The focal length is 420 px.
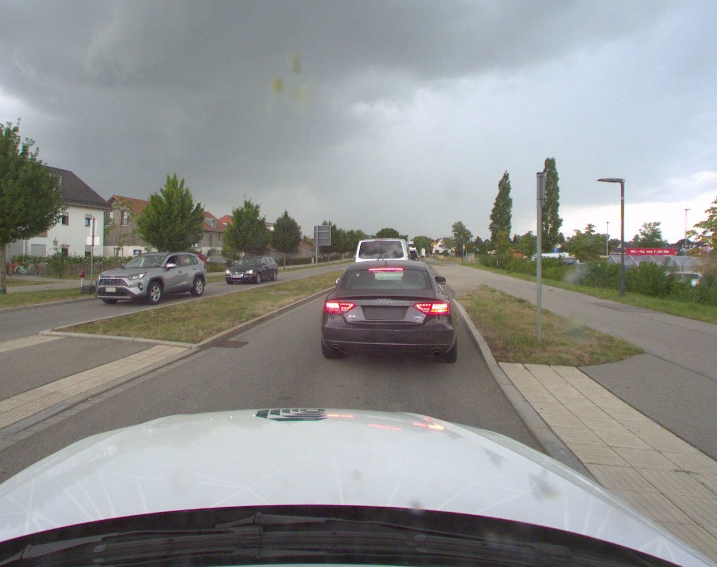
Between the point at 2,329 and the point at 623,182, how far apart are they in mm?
18432

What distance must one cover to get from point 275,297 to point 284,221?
37605mm

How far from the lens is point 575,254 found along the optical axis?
34309 mm

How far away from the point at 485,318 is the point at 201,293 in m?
9.93

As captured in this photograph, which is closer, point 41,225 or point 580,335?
point 580,335

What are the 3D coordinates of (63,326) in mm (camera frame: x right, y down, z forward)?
(-6201, 929, 7975)

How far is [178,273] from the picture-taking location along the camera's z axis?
13.3 metres

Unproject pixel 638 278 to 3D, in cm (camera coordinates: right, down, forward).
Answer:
(1212, -34, 2138)

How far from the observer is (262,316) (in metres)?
9.51

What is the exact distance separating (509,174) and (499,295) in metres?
65.6

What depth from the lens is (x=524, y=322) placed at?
916cm

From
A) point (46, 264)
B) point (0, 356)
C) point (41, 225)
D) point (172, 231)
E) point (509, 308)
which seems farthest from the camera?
point (46, 264)

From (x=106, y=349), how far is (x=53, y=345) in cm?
98

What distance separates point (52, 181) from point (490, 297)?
17.4 meters

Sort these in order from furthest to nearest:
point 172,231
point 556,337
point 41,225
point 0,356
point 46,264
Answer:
1. point 46,264
2. point 172,231
3. point 41,225
4. point 556,337
5. point 0,356

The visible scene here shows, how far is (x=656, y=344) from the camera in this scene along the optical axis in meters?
7.54

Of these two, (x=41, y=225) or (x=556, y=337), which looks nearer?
(x=556, y=337)

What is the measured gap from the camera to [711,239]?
1967cm

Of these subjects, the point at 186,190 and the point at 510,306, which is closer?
the point at 510,306

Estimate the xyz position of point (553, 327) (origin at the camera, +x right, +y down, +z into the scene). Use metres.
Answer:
(3.43, 0.75, 8.58)

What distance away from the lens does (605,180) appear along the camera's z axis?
623 inches

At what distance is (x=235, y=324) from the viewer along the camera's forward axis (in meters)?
8.47

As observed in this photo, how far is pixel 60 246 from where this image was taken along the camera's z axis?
32339 millimetres
